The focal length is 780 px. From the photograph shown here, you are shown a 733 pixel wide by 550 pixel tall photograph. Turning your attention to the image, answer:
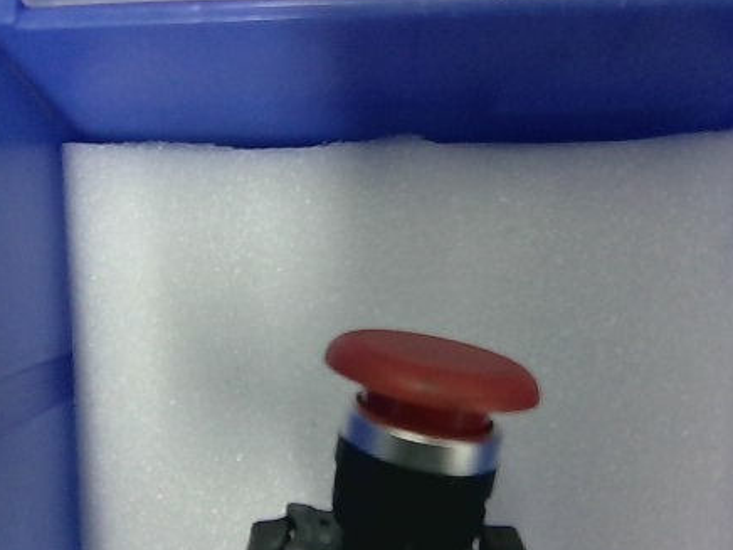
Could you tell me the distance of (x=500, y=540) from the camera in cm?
14.8

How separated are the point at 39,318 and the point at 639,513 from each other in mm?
154

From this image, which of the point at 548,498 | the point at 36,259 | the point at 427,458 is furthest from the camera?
the point at 548,498

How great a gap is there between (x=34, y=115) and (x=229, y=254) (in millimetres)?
55

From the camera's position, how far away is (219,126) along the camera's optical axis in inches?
7.49

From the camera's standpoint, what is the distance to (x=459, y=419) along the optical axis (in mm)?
135

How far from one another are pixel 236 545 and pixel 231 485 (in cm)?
1.6

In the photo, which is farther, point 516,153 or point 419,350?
point 516,153

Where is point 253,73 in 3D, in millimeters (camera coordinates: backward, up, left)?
(-171, 44, 25)

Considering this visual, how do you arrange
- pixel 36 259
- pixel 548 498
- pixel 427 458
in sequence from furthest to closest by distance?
pixel 548 498 > pixel 36 259 > pixel 427 458

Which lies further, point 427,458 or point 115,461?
point 115,461

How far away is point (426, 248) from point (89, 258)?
84mm

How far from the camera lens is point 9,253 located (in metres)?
0.164

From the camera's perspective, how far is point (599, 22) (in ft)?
0.523

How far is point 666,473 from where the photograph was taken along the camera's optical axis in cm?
19.8

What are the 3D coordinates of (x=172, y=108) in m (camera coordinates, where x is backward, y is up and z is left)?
(-0.182, 0.039, 0.046)

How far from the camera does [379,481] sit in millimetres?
133

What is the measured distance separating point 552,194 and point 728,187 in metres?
0.042

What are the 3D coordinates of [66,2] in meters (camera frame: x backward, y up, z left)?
(-0.154, 0.054, 0.060)

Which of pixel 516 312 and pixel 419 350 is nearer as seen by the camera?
pixel 419 350

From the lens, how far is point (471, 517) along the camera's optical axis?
137mm

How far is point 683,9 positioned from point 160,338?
0.453 ft

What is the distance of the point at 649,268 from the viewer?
0.638ft
